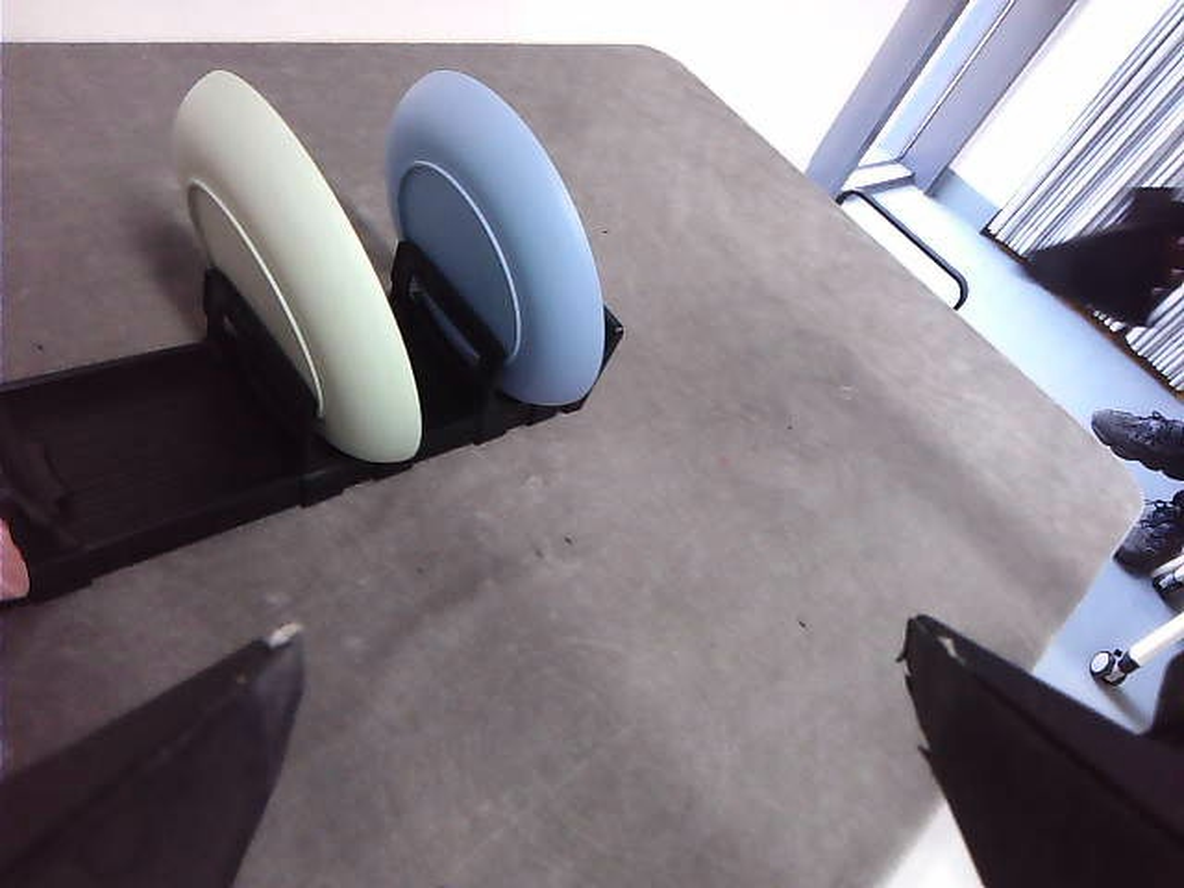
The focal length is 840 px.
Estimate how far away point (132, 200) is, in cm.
55.5
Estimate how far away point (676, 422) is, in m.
0.633
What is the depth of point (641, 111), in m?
0.957
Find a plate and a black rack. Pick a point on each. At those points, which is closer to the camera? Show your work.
Plate: at (272, 226), depth ≈ 33.2 cm
Black rack: at (141, 454), depth ≈ 43.5 cm
Comparison: 33.2 < 43.5
Closer to the camera: plate
